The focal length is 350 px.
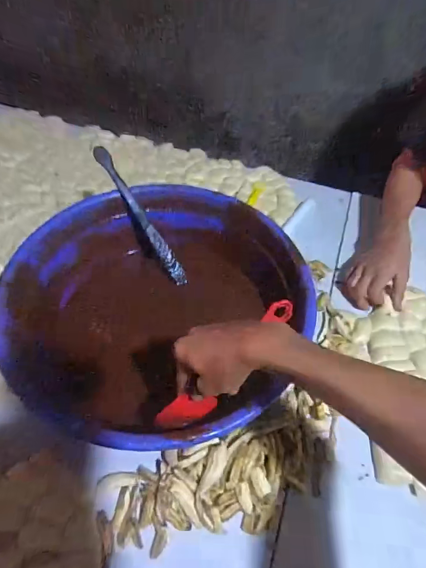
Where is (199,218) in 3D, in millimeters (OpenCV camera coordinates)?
(-24, -118, 625)

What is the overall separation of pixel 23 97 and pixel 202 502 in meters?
1.159

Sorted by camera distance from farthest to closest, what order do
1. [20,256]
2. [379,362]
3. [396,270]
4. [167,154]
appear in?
1. [167,154]
2. [396,270]
3. [379,362]
4. [20,256]

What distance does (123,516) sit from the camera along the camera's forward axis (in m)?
0.440

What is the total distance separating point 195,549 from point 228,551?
0.040m

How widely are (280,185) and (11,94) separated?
81.7 cm

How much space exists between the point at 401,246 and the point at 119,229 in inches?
19.55

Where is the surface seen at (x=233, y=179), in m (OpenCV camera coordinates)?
(0.048, -0.250, 0.837)

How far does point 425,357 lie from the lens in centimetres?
56.8

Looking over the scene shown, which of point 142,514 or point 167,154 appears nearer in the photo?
point 142,514

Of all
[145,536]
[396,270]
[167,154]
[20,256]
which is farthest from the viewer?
[167,154]

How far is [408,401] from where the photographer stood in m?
0.243

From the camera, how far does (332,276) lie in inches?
27.41

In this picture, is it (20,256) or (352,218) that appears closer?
(20,256)

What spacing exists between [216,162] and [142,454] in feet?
2.221

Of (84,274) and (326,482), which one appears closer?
(326,482)

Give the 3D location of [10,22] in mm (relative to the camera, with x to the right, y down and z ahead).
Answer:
(-535, -689, 925)

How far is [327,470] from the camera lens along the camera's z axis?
47.5 centimetres

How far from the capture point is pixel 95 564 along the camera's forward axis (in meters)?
0.414

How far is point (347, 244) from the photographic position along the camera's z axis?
75.2cm

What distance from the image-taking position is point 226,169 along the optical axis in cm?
85.6

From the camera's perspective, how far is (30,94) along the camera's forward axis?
104.5 cm

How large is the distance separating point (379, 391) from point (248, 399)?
0.532 feet
